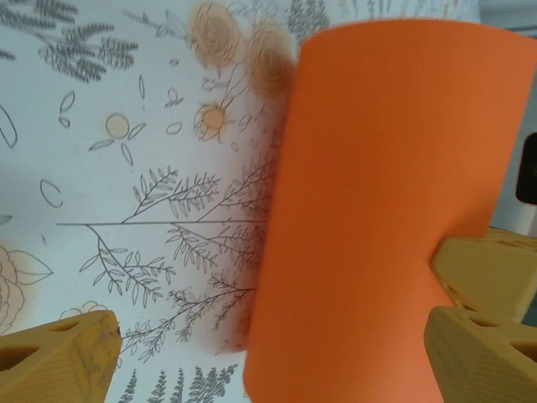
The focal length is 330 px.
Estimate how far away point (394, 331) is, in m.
0.145
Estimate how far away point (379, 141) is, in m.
0.137
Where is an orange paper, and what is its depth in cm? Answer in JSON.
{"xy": [407, 108], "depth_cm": 13.3}
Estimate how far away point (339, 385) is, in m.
0.152
